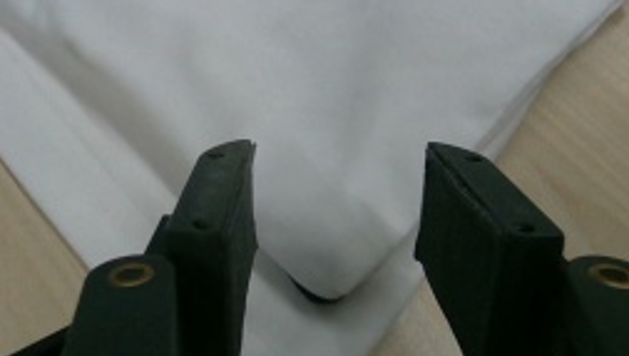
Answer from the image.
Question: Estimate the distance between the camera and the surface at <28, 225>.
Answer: It's roughly 12.9 cm from the lens.

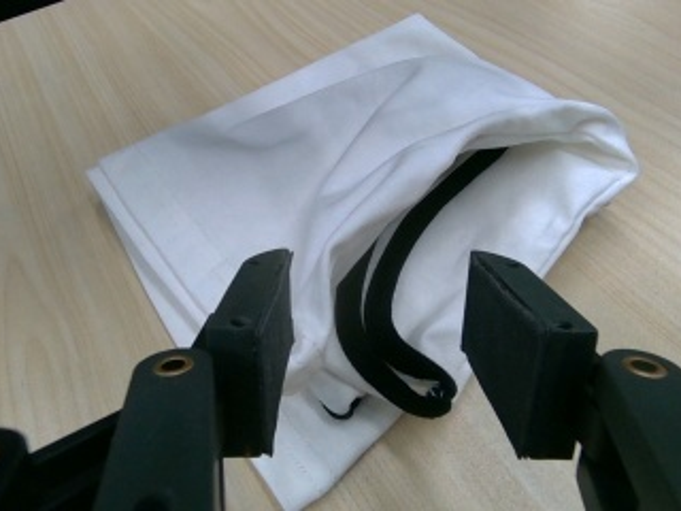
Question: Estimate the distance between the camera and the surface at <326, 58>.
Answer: It's roughly 25.2 cm from the lens.

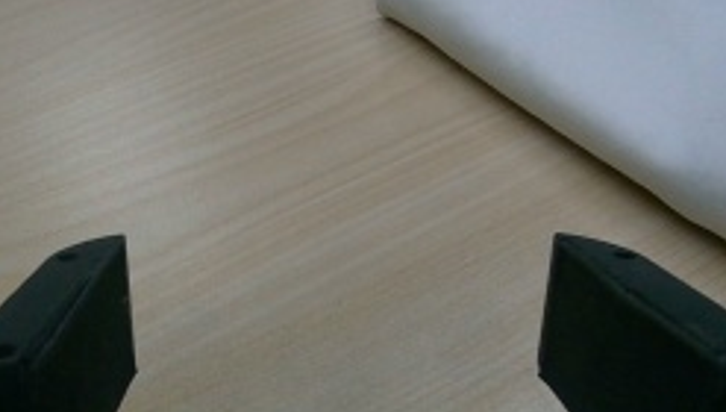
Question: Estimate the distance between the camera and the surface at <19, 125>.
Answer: It's roughly 21.6 cm from the lens.

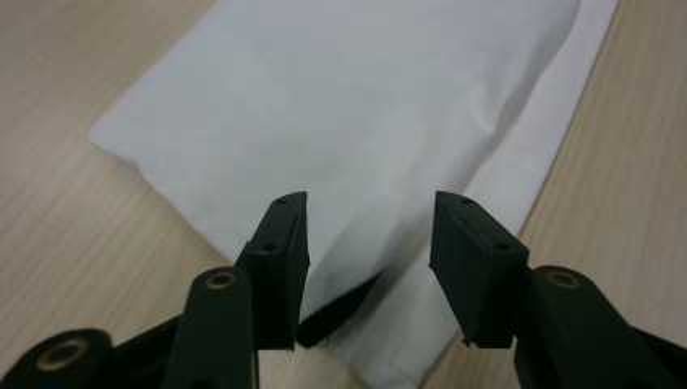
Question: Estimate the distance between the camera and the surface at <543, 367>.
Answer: It's roughly 6.2 cm from the lens.

